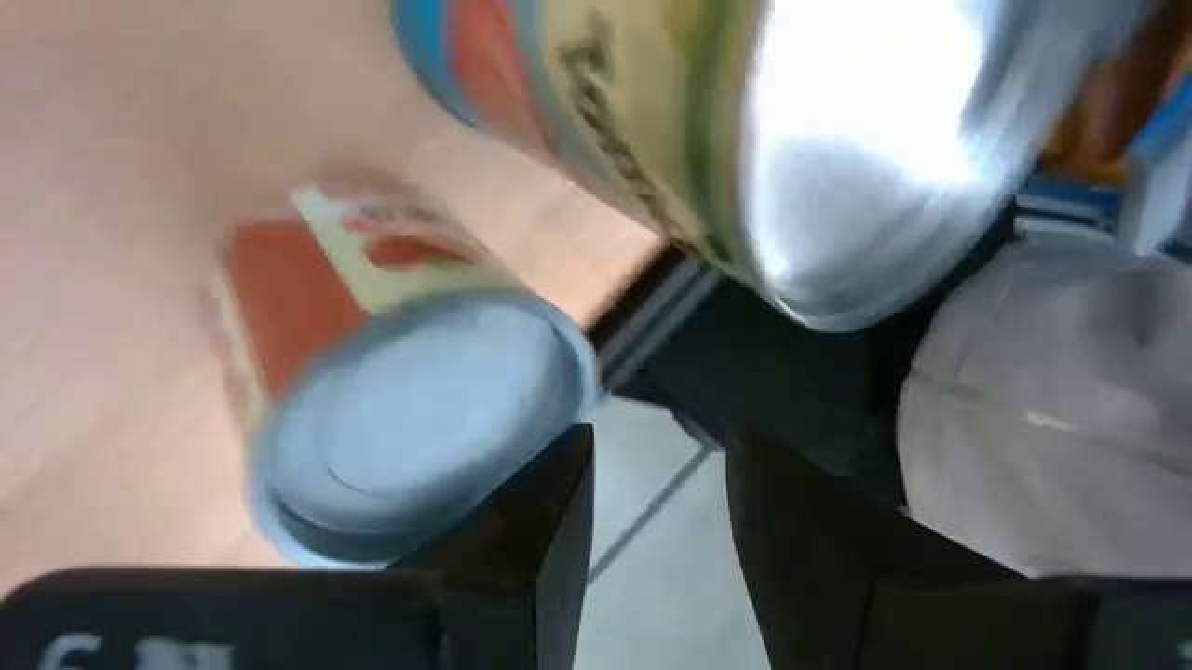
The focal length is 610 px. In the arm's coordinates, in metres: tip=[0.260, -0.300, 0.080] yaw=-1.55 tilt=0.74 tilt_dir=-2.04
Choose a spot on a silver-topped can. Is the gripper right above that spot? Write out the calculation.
Silver-topped can: at (840, 151)
Where the gripper would land: (592, 392)
Gap right in the image ≈ 0.009 m
Gap up in the image ≈ 0.058 m
Image right, in the arm's axes = (cos(yaw), sin(yaw)) = (cos(-1.55), sin(-1.55)) = (0.021, -1.000)
Image up, in the arm's axes = (-sin(yaw), cos(yaw)) = (1.000, 0.021)
Move = gap right * image right + gap up * image up = 0.009 * (0.021, -1.000) + 0.058 * (1.000, 0.021) = (0.058, -0.008) m
New position = tip + move = (0.260, -0.300) + (0.058, -0.008) = (0.318, -0.308) m
Length of the move = sqrt(0.058^2 + (-0.008)^2) = 0.059 m
Lined up (within 0.02 m)? 0.059 >= 0.02, so no
